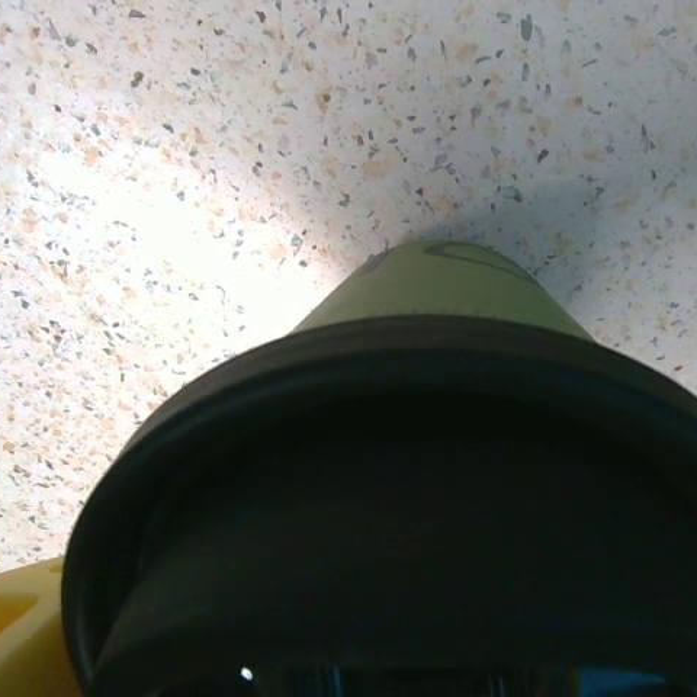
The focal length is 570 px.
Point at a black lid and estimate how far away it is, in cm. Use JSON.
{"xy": [402, 492], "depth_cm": 5.1}
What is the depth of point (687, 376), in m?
0.169
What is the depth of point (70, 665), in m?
0.066
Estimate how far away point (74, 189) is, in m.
0.153
